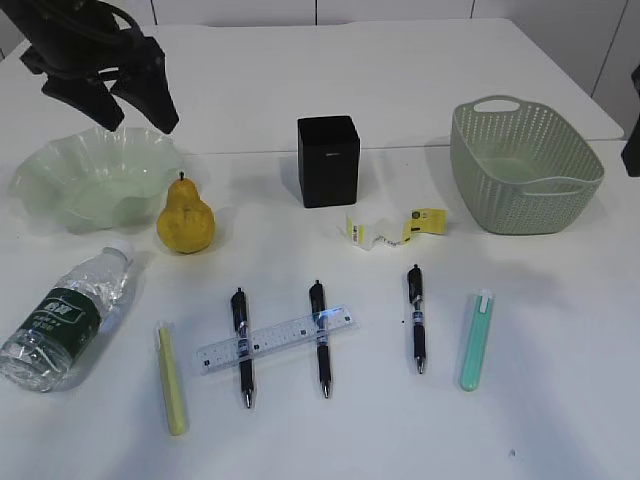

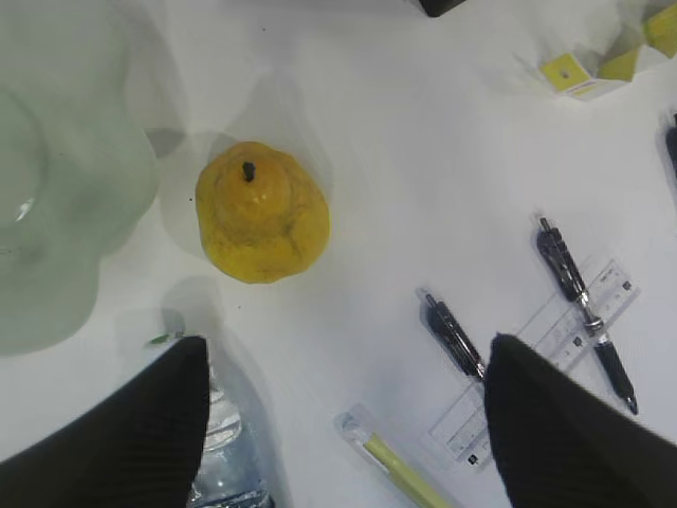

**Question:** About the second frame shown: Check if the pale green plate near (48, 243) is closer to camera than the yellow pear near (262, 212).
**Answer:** nope

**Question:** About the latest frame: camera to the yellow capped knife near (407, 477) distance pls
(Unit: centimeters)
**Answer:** ~31.6cm

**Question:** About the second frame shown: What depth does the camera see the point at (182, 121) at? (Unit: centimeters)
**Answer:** ~29.6cm

